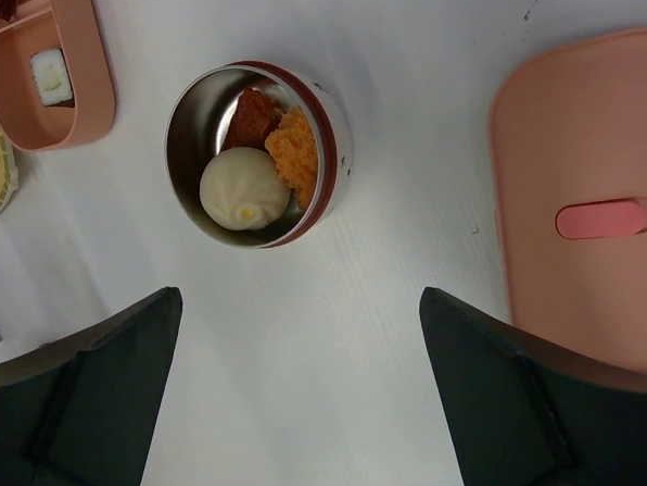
(1) How far do I shift left or right to line up with the round metal pot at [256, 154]?
Solution: left: 1.1 in
(2) How far do I shift left or right to line up with the sushi block?
Solution: left: 7.9 in
(3) What's the depth to the sushi block?
Solution: approximately 13.2 in
(4) How far past the fingertips, in the pointing direction, is the round metal pot?
Solution: approximately 5.1 in
